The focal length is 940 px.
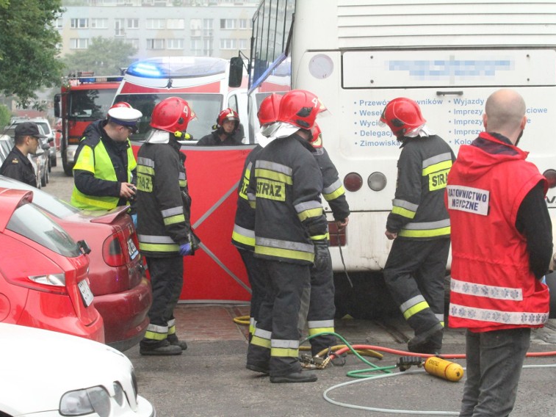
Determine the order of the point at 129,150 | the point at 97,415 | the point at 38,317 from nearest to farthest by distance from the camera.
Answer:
the point at 97,415
the point at 38,317
the point at 129,150

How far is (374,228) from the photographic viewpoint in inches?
299

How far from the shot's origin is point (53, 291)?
4636 mm

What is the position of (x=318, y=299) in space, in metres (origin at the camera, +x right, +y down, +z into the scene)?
(0.29, 0.66, 6.87)

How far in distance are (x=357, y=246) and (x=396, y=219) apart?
0.79m

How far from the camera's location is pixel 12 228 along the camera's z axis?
463cm

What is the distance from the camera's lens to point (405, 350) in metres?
7.27

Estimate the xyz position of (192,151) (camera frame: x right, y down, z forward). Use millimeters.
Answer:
(-812, -542, 8998)

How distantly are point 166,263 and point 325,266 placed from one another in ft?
4.79

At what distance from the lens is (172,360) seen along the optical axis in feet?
23.2

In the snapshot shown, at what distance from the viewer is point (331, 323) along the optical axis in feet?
22.6

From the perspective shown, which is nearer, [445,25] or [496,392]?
[496,392]

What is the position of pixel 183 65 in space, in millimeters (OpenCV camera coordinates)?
(-1478, -2228, 14729)

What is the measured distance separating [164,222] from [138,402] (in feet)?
9.61

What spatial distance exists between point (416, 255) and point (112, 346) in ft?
7.63

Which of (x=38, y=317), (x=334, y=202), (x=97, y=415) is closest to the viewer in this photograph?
(x=97, y=415)

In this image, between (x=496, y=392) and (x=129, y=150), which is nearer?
(x=496, y=392)

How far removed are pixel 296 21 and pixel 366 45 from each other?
594 millimetres

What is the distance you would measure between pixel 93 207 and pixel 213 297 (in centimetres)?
176

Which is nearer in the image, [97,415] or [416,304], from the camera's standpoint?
[97,415]

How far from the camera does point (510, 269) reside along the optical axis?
412 cm

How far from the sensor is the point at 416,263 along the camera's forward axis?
6950 mm

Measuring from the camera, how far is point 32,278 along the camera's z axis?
4.57 metres
